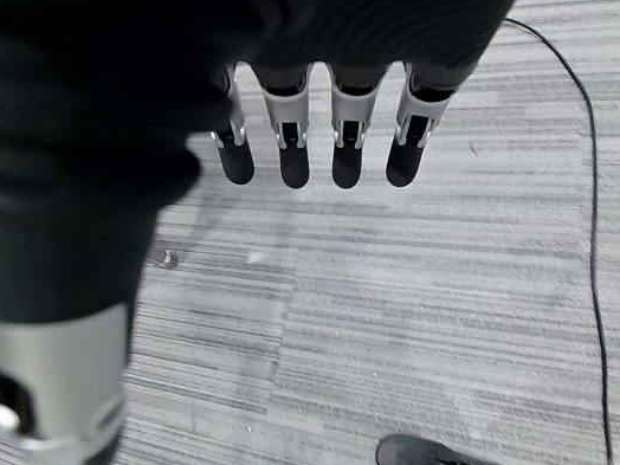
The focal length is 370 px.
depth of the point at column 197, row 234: 72.2cm
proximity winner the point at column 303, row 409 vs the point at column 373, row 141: the point at column 303, row 409
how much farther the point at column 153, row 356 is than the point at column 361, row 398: 11.4cm
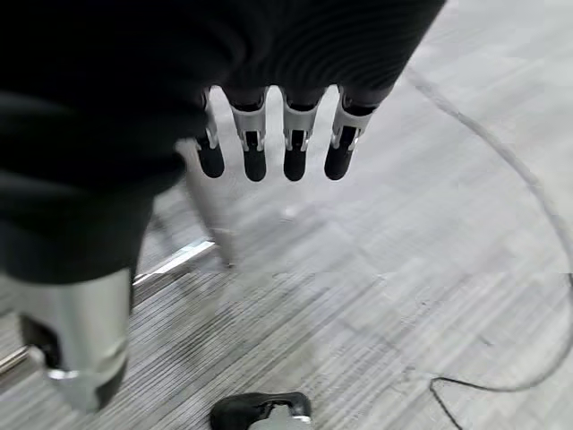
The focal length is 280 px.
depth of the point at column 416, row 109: 72.8cm
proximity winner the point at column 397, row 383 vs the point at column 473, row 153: the point at column 397, row 383
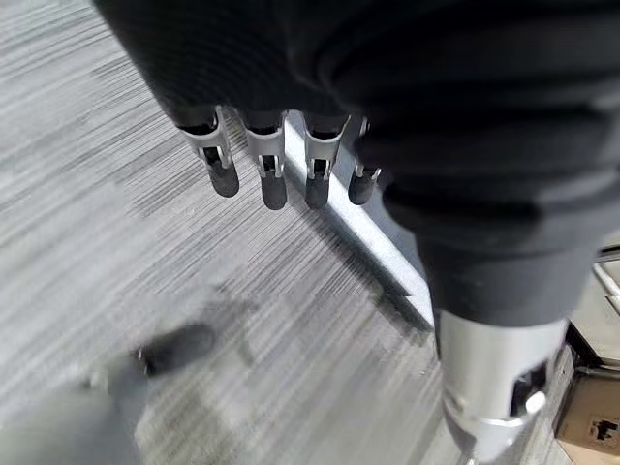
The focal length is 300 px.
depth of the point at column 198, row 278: 52.1cm
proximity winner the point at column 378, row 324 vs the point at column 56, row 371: the point at column 56, row 371
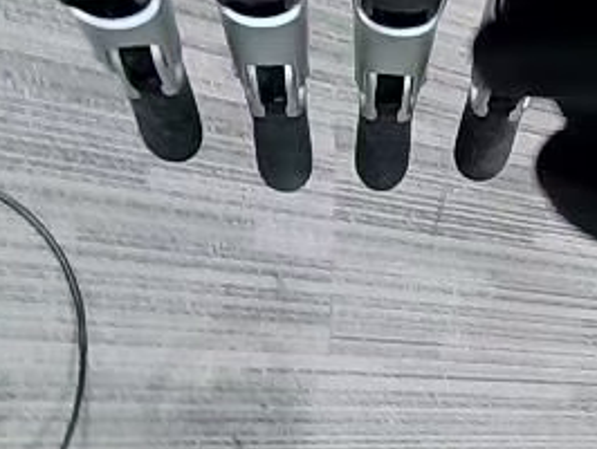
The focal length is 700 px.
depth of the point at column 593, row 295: 65.9cm
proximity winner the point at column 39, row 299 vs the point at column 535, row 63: the point at column 535, row 63
